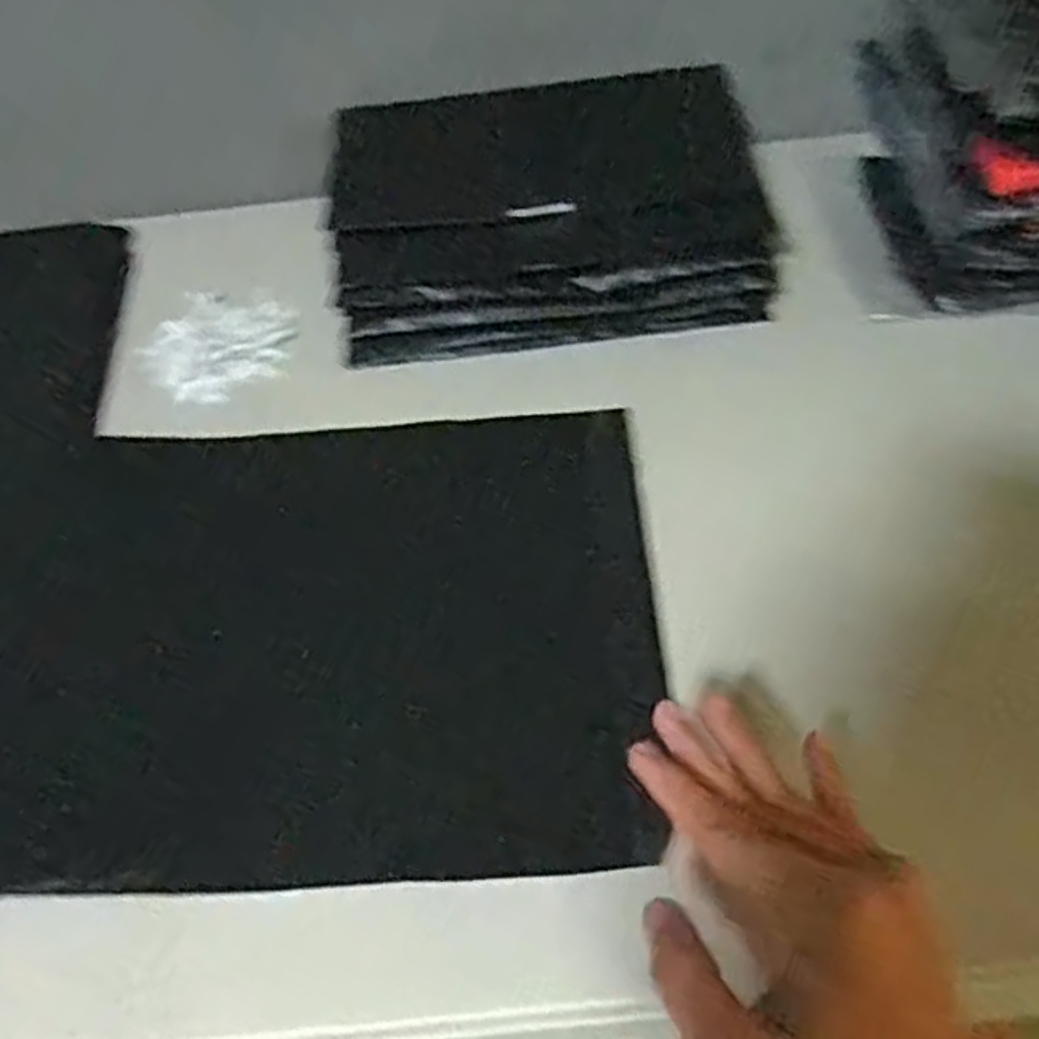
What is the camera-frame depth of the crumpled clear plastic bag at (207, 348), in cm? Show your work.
Edge pixels: (136, 350), (290, 350)
True size across the view ≈ 10.4 cm
Size in the image = 290 - 136 = 154 px
Focal length ≈ 940 px
Distance = focal length · true size / size in the image = 940 · 10.4 / 154 = 63.5 cm
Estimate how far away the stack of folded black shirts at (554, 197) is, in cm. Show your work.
Edge pixels: (333, 247), (766, 194)
True size across the view ≈ 29.5 cm
Size in the image = √((766 - 333)² + (247 - 194)²) = 436 px
Distance = focal length · true size / size in the image = 940 · 29.5 / 436 = 63.6 cm
